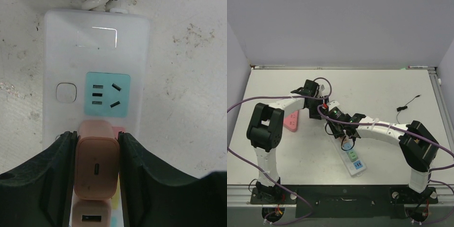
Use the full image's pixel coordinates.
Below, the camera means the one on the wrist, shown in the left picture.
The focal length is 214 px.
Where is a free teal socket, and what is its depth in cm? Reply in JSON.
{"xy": [107, 96], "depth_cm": 16.6}
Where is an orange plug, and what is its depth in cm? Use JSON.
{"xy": [96, 167], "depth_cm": 13.1}
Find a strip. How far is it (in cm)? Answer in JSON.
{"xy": [96, 56], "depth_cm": 15.9}
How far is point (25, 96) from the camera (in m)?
0.193
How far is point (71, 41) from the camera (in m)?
0.156
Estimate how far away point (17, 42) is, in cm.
18.3
